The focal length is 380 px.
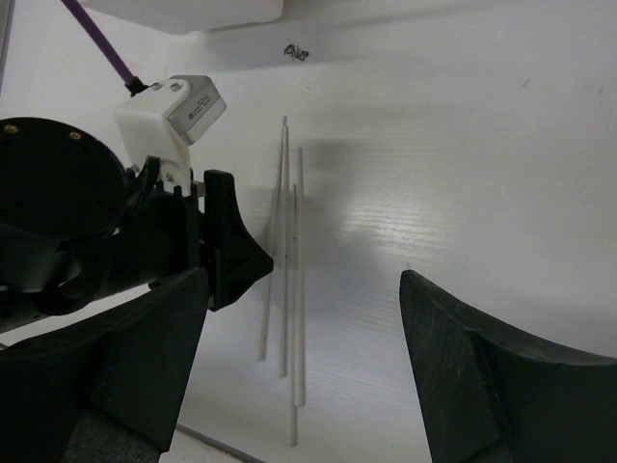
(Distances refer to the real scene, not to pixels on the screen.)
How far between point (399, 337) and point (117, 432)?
9.67 inches

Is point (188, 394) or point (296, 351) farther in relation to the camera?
point (188, 394)

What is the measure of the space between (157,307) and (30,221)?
2.69 inches

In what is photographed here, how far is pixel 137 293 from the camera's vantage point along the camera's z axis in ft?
1.40

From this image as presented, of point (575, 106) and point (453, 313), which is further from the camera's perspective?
point (575, 106)

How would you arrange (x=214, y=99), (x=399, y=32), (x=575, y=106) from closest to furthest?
(x=214, y=99), (x=575, y=106), (x=399, y=32)

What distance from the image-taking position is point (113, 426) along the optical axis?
81 mm

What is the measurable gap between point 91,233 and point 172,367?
66 mm

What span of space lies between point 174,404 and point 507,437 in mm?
93

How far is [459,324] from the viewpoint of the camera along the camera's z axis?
0.292ft

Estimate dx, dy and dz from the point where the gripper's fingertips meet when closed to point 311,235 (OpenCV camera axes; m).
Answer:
(0.001, -0.013, 0.191)

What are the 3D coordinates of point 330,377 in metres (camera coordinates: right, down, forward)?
(0.011, 0.127, 0.321)

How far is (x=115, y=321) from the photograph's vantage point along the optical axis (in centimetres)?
9.0

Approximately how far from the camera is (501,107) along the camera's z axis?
28.1cm

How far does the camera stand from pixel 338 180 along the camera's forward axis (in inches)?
13.11

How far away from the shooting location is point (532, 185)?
26.8cm

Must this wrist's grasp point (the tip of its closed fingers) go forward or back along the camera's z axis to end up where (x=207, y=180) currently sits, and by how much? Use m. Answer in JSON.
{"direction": "forward", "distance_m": 0.103}

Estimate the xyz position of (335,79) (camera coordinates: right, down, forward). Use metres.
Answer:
(0.016, -0.136, 0.343)

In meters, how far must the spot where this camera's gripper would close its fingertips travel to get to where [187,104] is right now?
0.14

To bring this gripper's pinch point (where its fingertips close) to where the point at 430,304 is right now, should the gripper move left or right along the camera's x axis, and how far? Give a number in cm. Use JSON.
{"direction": "right", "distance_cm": 3.8}

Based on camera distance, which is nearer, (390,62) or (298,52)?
(390,62)

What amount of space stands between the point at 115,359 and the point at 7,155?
0.337 feet

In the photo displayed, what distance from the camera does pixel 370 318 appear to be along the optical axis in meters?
0.31

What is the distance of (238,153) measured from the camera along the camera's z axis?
0.38 meters

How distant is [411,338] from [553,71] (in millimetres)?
245

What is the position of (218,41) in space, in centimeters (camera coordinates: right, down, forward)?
(-10.7, -20.3, 40.8)

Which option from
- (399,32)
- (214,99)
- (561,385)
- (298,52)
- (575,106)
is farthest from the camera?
(298,52)
